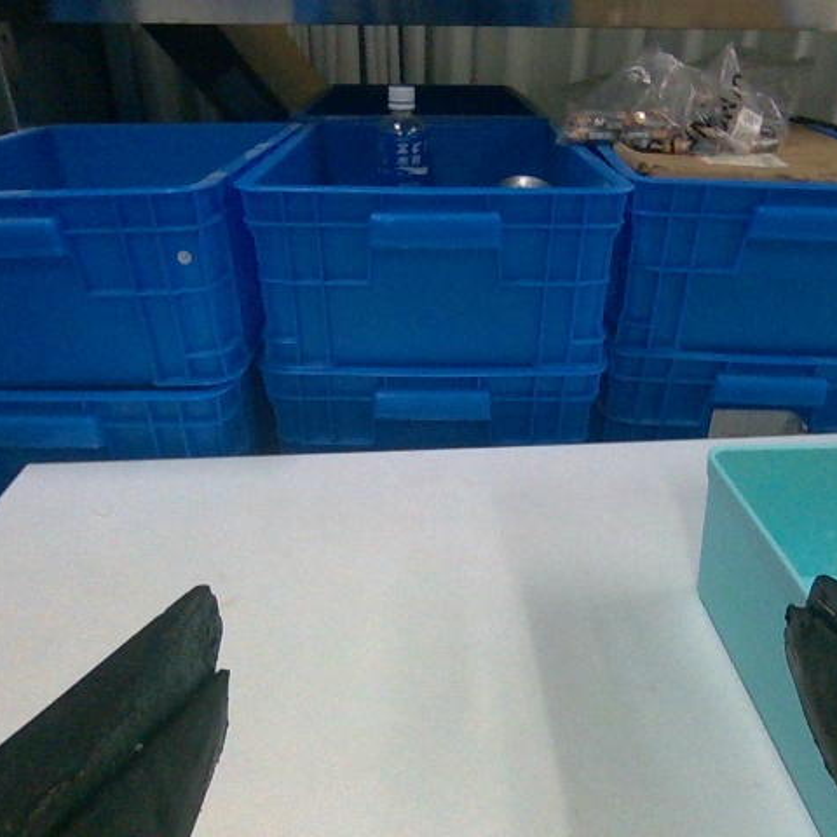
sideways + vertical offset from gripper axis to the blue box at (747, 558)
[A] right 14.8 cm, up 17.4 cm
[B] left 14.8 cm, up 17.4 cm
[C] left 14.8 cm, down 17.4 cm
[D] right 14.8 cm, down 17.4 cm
D
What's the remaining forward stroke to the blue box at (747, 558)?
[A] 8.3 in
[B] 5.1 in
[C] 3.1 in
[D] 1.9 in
A
